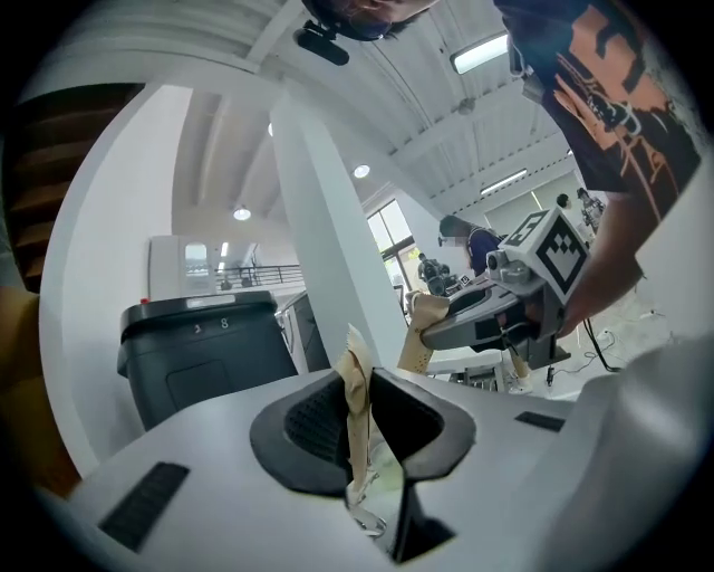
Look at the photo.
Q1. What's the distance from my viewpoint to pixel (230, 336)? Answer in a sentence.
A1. The z-distance from the camera to pixel (230, 336) is 0.407 metres.

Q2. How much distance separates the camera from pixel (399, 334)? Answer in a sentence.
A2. The distance between the lens and pixel (399, 334) is 0.523 metres.

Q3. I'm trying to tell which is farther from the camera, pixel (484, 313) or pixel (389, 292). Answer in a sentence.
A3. Between pixel (484, 313) and pixel (389, 292), the more distant from the lens is pixel (389, 292).

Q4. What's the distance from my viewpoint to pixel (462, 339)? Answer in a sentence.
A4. From the viewpoint of this photo, pixel (462, 339) is 0.149 metres away.

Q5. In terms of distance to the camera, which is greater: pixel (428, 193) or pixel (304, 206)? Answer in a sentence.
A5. Between pixel (428, 193) and pixel (304, 206), the greater distance from the camera belongs to pixel (428, 193).

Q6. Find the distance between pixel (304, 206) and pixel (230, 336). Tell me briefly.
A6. Straight-line distance, pixel (304, 206) to pixel (230, 336): 0.495 metres.

